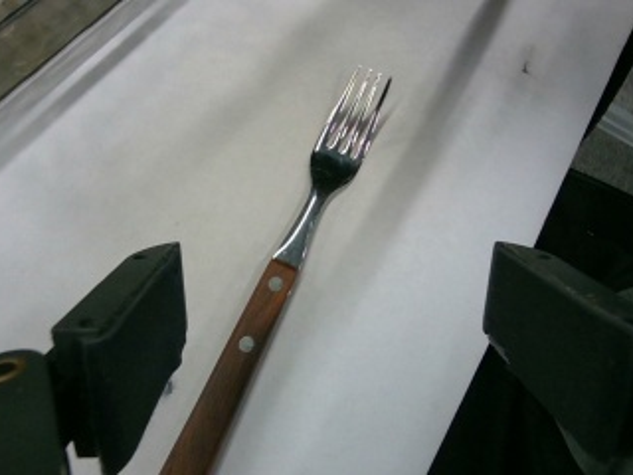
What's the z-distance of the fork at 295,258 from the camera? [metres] 0.187
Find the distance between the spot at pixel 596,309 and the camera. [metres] 0.070
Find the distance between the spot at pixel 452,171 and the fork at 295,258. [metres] 0.096
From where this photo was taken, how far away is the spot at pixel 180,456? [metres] 0.155
